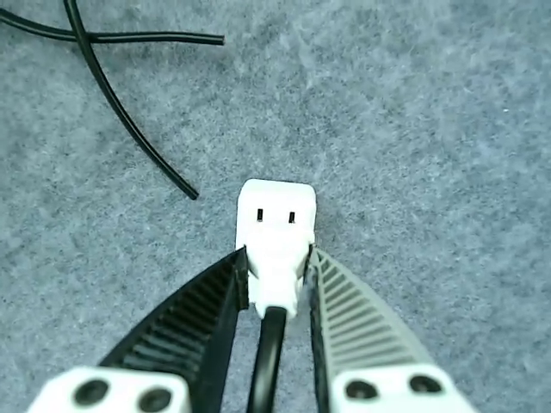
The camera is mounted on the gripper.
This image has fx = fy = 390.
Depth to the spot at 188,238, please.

17.6 centimetres

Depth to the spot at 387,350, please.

8.6 centimetres

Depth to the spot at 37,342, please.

19.6 centimetres

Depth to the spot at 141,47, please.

15.7 centimetres

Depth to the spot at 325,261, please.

12.7 centimetres

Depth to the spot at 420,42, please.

14.9 centimetres

